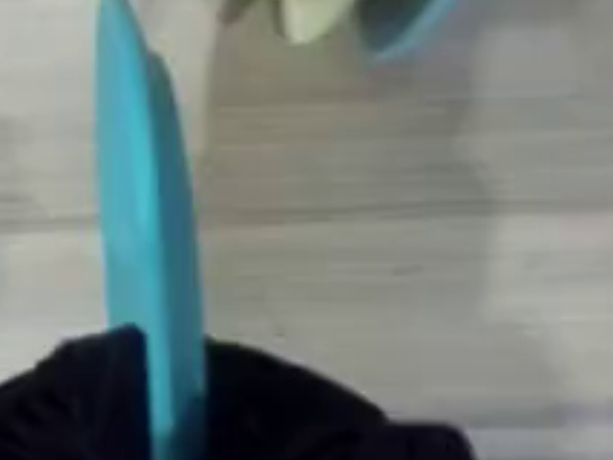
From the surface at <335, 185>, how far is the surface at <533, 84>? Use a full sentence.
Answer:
The distance from the surface at <335, 185> to the surface at <533, 84> is 84 millimetres.
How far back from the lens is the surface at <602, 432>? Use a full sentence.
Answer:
In this image, the depth of the surface at <602, 432> is roughly 448 millimetres.
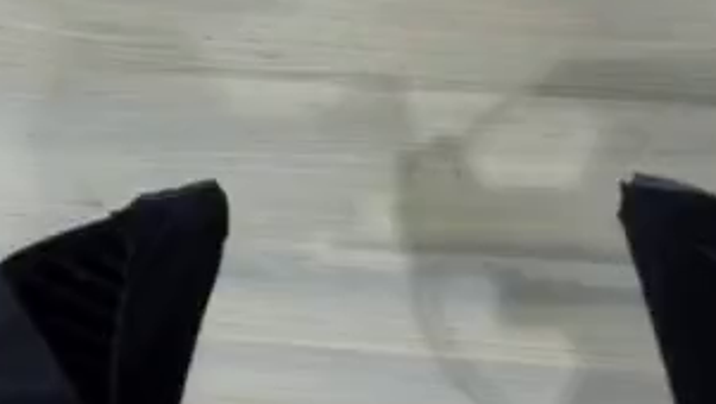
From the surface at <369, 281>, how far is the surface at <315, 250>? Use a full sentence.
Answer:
The distance from the surface at <369, 281> to the surface at <315, 250> is 35 millimetres.
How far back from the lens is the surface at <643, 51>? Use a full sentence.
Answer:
In this image, the depth of the surface at <643, 51> is roughly 451 millimetres.
